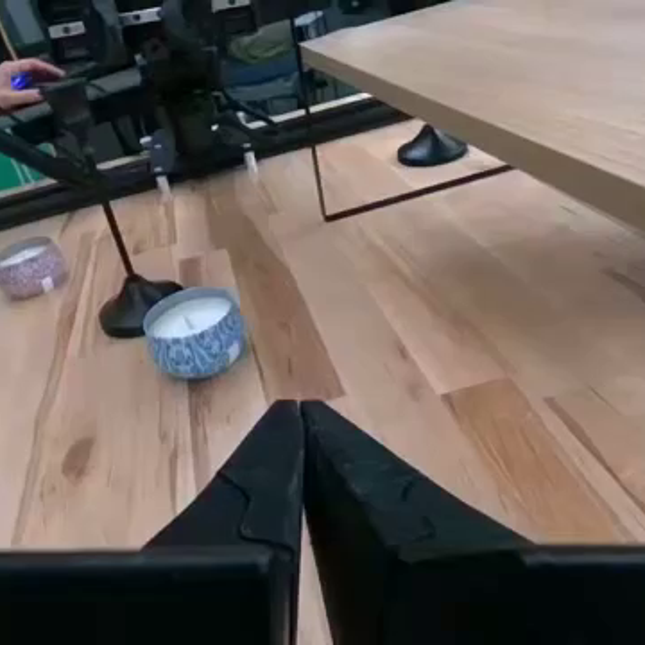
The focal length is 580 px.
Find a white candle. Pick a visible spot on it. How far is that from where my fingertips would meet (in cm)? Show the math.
Where the fingertips would meet: pixel (308, 421), depth ≈ 10.9 cm
White candle: pixel (197, 312), depth ≈ 37.1 cm
Ahead = object depth - fingertip depth = 37.1 - 10.9 = 26.2 cm
Right of the fingertips ≈ -4.5 cm
Down from the fingertips ≈ -2.5 cm
Straight-line distance = sqrt(ahead^2 + right^2 + down^2) = sqrt(26.2^2 + (-4.5)^2 + (-2.5)^2) = 26.7 cm
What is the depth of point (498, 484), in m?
0.250
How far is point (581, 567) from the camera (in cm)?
3.5
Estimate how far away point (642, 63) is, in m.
0.213
